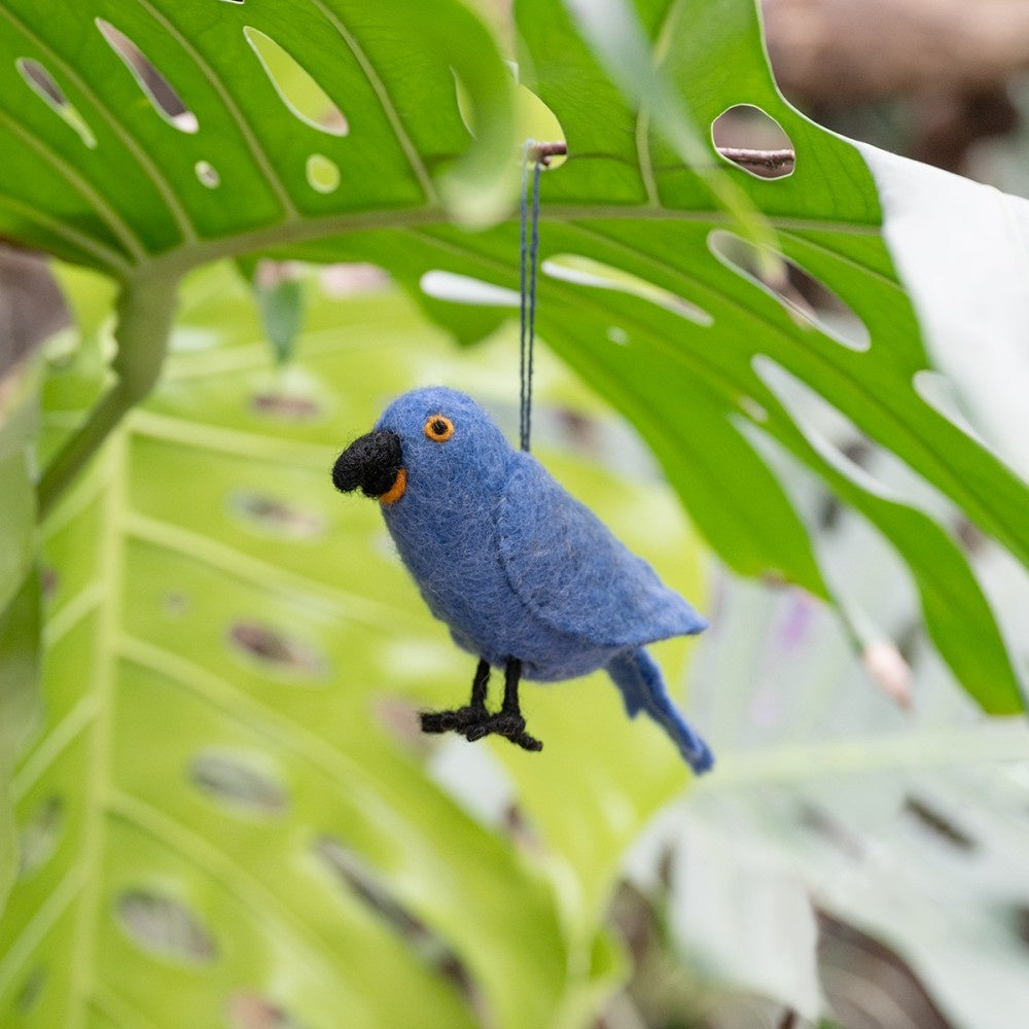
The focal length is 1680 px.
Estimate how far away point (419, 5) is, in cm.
31.0
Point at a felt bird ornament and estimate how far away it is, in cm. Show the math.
Location: (515, 566)
Edges: (382, 415), (703, 770)
Span in pixels = √((703 − 382)² + (770 − 415)²) = 479 px
Actual span ≈ 10.1 cm
Distance = focal length × actual span / span in pixels = 1680 × 10.1 / 479 = 35.4 cm
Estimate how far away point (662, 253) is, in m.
0.409
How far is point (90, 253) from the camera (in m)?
0.470
